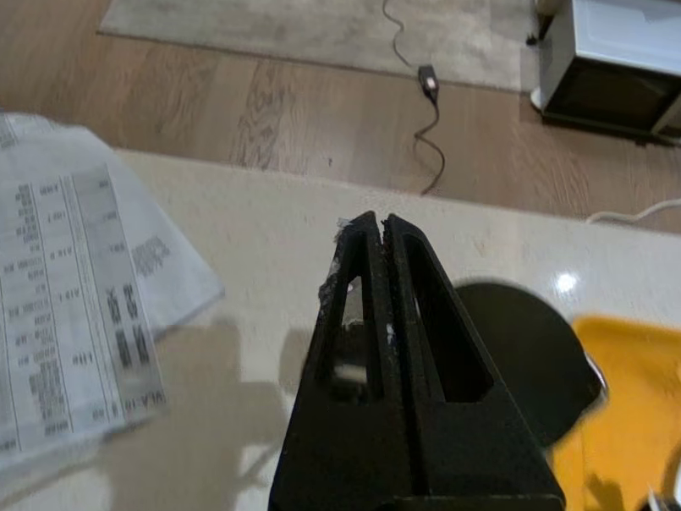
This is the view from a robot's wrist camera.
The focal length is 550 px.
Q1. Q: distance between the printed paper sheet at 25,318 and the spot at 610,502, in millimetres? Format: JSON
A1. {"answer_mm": 552}

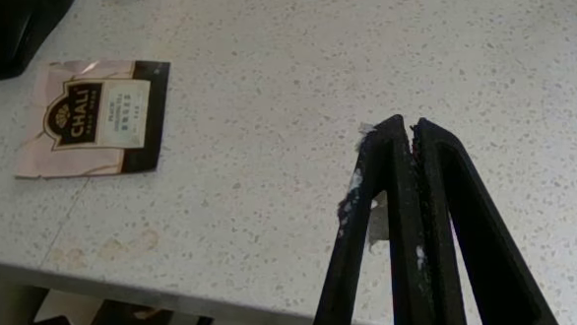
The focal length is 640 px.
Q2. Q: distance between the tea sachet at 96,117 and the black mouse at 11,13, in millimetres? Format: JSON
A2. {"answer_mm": 100}

